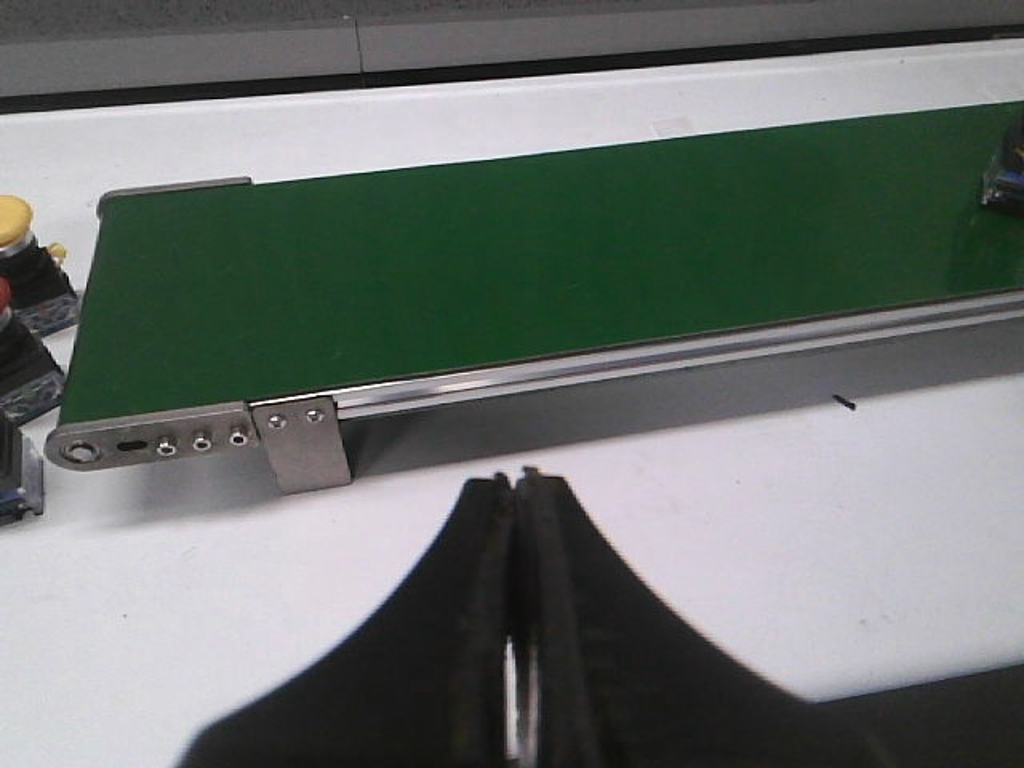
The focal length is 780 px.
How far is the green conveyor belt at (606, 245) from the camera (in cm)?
39.4
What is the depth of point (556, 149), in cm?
57.0
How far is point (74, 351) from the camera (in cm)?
34.7
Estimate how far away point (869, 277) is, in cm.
38.5
